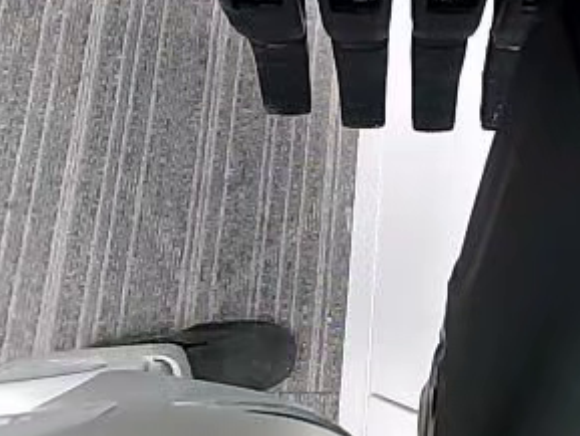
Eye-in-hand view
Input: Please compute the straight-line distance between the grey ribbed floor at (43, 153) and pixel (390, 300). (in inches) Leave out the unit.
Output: 14
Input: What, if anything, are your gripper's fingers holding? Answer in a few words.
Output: Nothing
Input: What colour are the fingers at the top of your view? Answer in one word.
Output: Black
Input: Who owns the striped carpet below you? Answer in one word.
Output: Unknown
